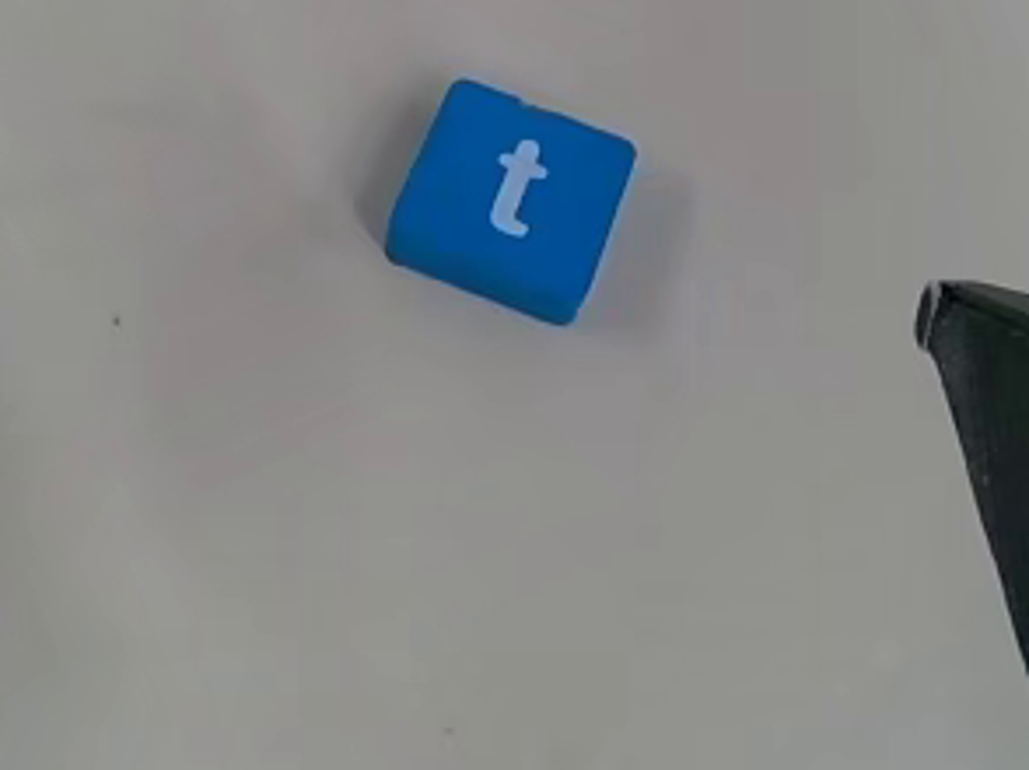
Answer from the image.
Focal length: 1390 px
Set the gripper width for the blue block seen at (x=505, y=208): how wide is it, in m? 0.032 meters
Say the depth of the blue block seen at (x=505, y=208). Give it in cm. 21.3 centimeters
